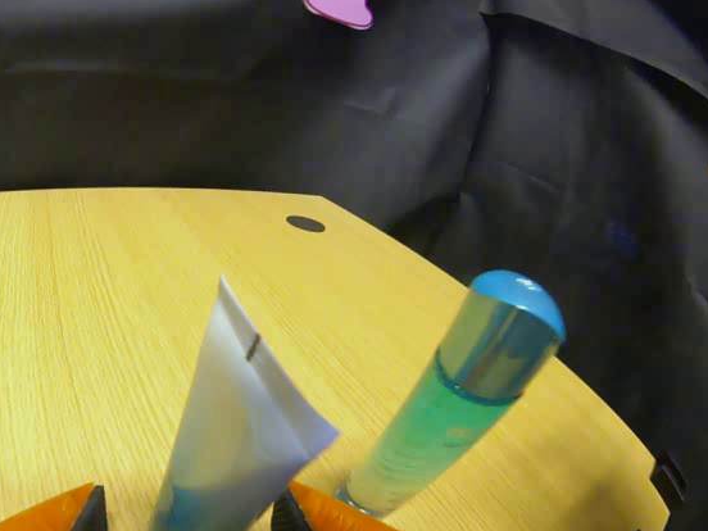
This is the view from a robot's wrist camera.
> For the log: distance between the spot at pixel <35, 302> and the spot at pixel <322, 207>? Report lengths in millimetres.
From the spot at pixel <35, 302> to the spot at pixel <322, 207> it is 506 mm.
> which one is more distant the spot at pixel <125, 127> or the spot at pixel <240, 186>
Measured from the camera, the farther of the spot at pixel <125, 127> and the spot at pixel <240, 186> is the spot at pixel <240, 186>.
> Find the distance between the spot at pixel <391, 72> and the spot at pixel <240, 186>. Report lengths in millimetres.
From the spot at pixel <391, 72> to the spot at pixel <240, 186> it is 358 mm.
> The spot at pixel <162, 361> is how far from the camera? Report lengths in millimetres.
The spot at pixel <162, 361> has a depth from the camera of 220 mm.
